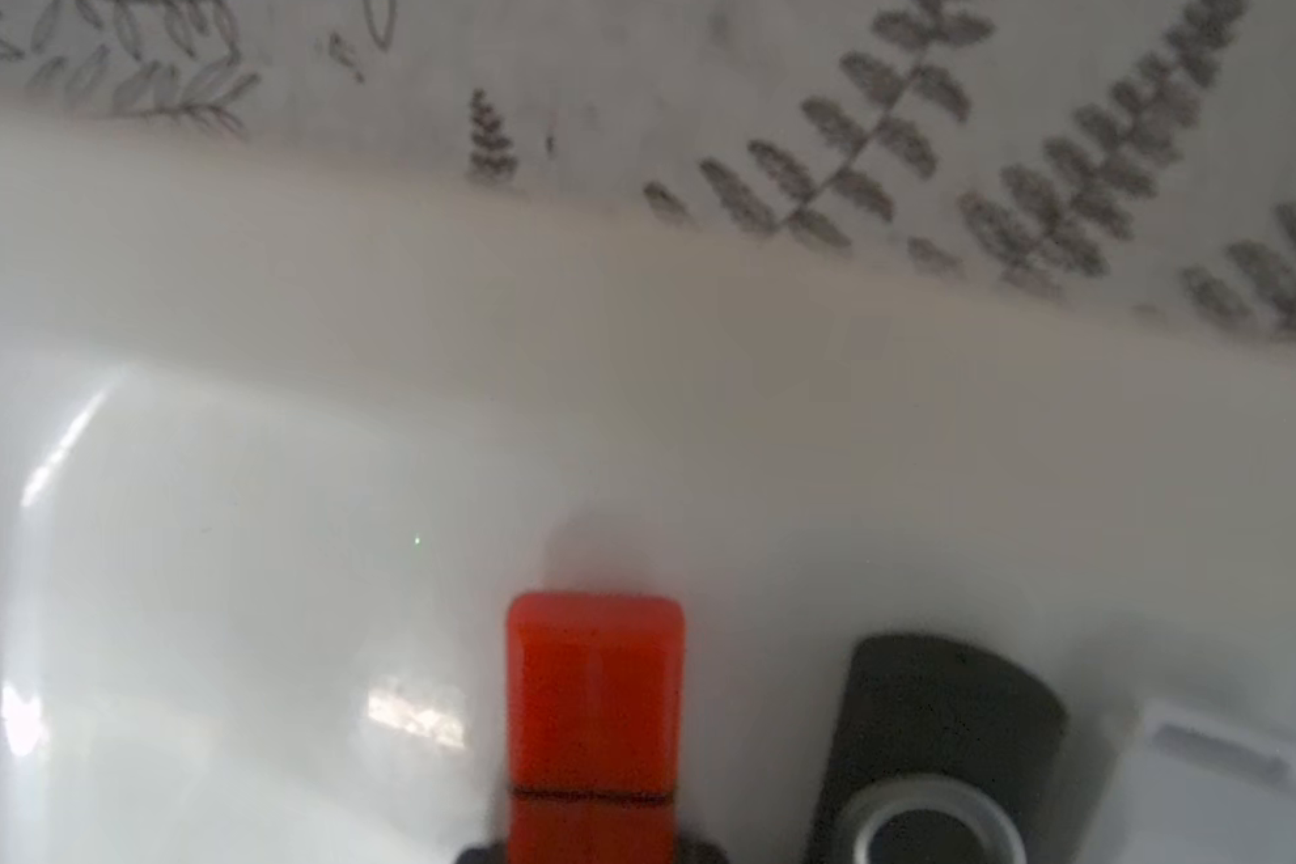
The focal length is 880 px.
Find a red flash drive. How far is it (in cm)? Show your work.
Pixel: (594, 656)
Endpoints: (507, 848), (673, 848)
Apparent size = 673 - 507 = 166 px
Actual size ≈ 1.7 cm
Distance from the camera = focal length · actual size / apparent size = 880 · 1.7 / 166 = 9.0 cm
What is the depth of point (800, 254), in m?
0.08
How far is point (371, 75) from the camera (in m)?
0.09
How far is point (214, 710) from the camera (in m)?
0.10
